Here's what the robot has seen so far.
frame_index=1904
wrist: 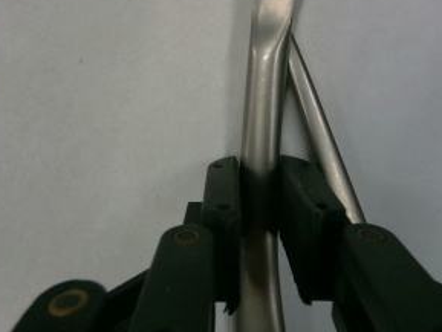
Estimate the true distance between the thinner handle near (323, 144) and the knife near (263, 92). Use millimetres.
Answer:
About 27 mm, straight-line.
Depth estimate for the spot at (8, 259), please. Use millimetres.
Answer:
It's 115 mm away.
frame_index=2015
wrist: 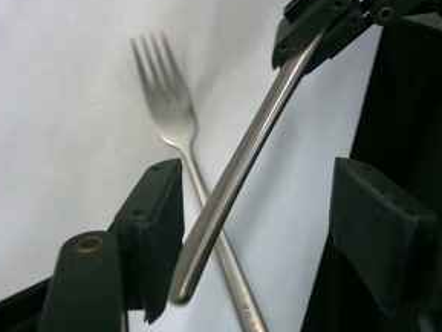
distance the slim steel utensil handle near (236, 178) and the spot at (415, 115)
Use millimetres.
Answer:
It's about 202 mm.
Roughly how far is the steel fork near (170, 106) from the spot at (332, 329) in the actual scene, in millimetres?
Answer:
My estimate is 170 mm.
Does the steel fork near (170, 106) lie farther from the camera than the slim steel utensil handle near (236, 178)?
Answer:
yes
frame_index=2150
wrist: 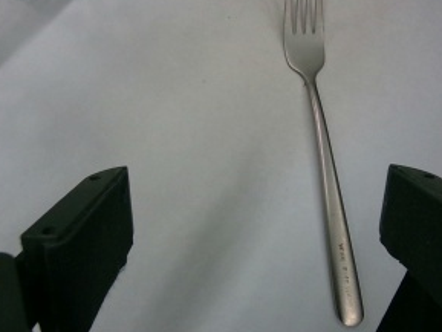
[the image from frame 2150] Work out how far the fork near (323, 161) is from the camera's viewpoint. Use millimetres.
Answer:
Looks like 175 mm.
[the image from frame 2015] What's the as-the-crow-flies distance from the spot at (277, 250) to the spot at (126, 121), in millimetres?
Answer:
That's roughly 115 mm.
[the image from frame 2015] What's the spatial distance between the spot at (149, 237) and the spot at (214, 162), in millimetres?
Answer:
~124 mm
